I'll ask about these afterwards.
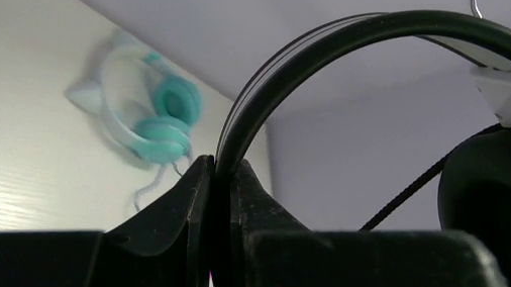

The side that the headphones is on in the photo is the left.
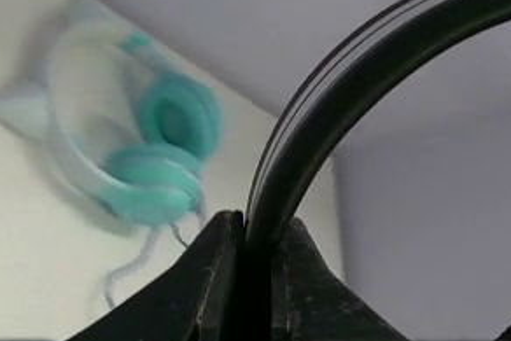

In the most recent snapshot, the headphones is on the left.
